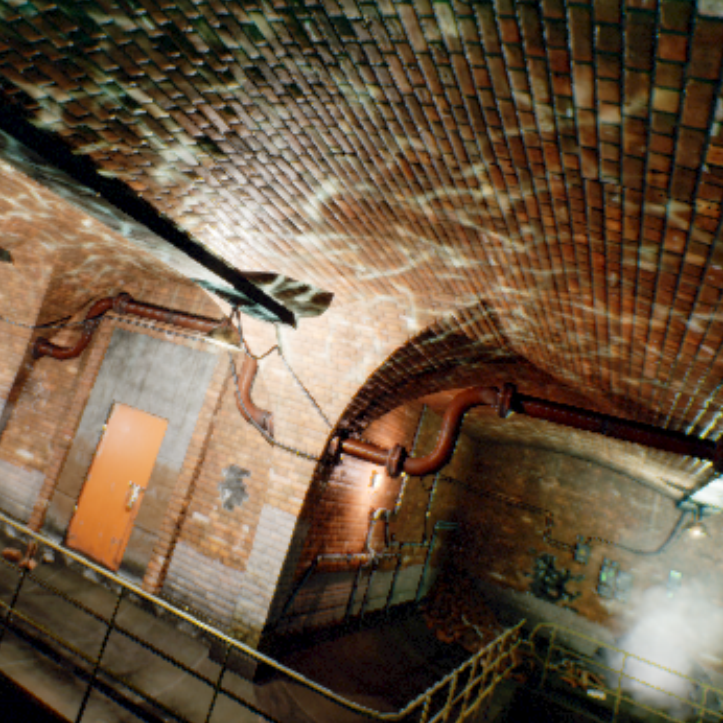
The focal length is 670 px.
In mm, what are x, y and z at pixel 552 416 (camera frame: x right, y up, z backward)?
(1950, -540, -7610)

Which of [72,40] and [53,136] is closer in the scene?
[72,40]

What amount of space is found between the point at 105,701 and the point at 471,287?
552 centimetres

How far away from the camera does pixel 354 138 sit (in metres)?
3.68

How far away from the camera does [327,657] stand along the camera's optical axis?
32.4ft

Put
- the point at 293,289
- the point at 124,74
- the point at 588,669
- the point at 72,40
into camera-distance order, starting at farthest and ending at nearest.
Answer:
1. the point at 588,669
2. the point at 293,289
3. the point at 124,74
4. the point at 72,40

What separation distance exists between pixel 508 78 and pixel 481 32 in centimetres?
30

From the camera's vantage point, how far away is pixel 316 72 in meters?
3.08

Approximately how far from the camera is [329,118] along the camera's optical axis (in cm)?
350

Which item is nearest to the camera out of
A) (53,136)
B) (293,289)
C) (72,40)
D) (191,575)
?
(72,40)

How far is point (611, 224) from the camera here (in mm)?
3804

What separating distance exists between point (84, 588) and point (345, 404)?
4359mm

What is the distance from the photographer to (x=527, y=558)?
1703cm

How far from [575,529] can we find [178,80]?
15623 millimetres

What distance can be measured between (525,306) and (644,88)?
3.47 metres

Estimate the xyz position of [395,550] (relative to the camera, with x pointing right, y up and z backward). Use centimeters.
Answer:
(53, -348, -1324)

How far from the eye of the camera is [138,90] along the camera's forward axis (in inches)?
135

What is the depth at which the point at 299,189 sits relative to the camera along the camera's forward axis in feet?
14.7

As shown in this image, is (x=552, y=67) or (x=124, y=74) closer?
(x=552, y=67)

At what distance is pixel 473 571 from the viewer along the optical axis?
56.8 ft

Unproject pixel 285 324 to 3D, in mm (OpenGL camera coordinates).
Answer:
(-905, 439, -7585)

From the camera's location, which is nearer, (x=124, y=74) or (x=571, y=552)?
(x=124, y=74)

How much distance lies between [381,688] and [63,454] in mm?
5708
